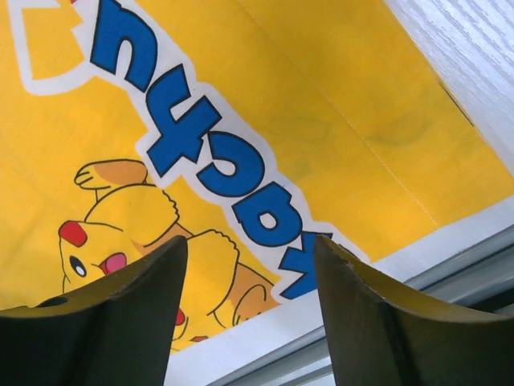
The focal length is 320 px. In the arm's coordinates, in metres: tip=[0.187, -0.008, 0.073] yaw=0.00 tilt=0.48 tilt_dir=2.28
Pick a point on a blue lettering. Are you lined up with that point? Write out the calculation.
Blue lettering: at (197, 145)
Going straight down, the gripper lands at: (281, 182)
Gap right in the image: about -0.056 m
Gap up in the image: about 0.018 m
Image right, in the arm's axes = (cos(yaw), sin(yaw)) = (cos(0.00), sin(0.00)) = (1.000, 0.000)
Image up, in the arm's axes = (-sin(yaw), cos(yaw)) = (0.000, 1.000)
Move = gap right * image right + gap up * image up = -0.056 * (1.000, 0.000) + 0.018 * (0.000, 1.000) = (-0.056, 0.018) m
Goal = tip + move = (0.187, -0.008) + (-0.056, 0.018) = (0.131, 0.010) m
Distance to move = sqrt((-0.056)^2 + 0.018^2) = 0.059 m
Lined up (within 0.02 m)? 0.059 >= 0.02, so no
